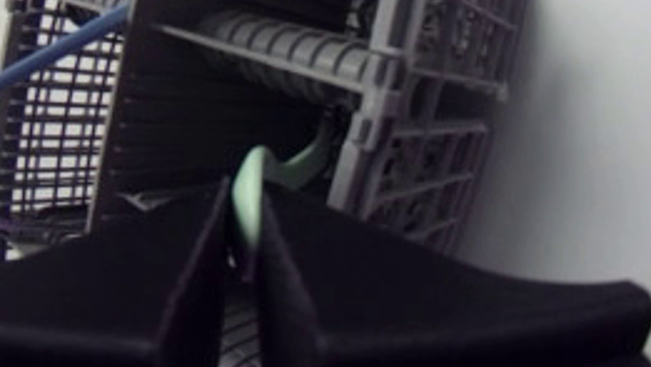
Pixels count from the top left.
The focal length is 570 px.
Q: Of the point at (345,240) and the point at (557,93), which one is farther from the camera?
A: The point at (557,93)
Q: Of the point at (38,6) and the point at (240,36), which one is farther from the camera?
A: The point at (38,6)
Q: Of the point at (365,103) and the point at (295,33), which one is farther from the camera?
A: The point at (295,33)
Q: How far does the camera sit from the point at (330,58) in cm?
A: ~12.5 centimetres
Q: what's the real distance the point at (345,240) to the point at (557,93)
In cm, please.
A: ~15.3 centimetres
